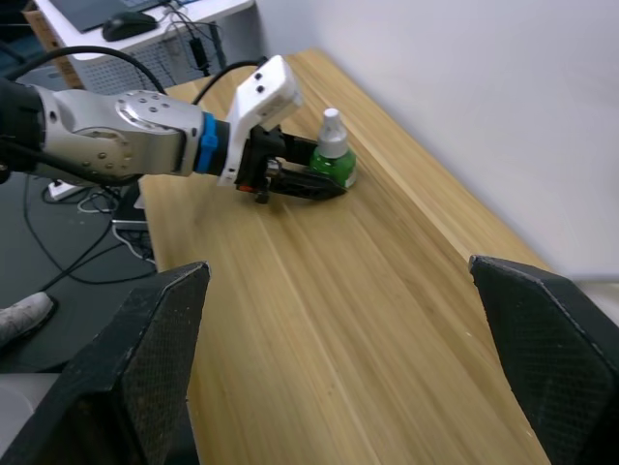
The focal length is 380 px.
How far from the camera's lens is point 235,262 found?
33.7 cm

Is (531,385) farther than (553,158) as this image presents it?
No

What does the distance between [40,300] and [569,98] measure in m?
1.266

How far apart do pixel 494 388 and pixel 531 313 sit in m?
0.216

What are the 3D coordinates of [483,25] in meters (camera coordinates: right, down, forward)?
(0.129, -0.155, 0.282)

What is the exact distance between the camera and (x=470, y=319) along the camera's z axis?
28.9cm

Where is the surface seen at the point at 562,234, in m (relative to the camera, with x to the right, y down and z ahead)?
(0.194, 0.002, 0.291)

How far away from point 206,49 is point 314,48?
34.2cm

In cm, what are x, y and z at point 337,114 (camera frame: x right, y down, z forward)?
(2.3, -10.4, 33.4)

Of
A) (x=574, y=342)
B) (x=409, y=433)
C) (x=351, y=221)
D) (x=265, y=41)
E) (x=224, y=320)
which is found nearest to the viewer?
(x=574, y=342)

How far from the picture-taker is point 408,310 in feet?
0.980

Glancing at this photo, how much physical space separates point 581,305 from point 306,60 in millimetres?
561

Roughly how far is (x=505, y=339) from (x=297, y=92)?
26.0 cm

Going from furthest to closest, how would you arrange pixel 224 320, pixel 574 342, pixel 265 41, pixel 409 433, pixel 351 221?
pixel 265 41 > pixel 351 221 > pixel 224 320 > pixel 409 433 > pixel 574 342

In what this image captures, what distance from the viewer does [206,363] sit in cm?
28.2

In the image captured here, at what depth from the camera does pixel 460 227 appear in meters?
0.344

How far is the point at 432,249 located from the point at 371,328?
0.093 meters

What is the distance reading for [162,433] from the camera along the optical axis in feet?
0.226

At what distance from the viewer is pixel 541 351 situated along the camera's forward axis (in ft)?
0.239

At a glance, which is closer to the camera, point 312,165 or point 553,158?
point 553,158

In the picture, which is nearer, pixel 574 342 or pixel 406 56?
pixel 574 342

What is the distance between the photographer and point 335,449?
242 mm

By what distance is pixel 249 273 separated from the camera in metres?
0.329
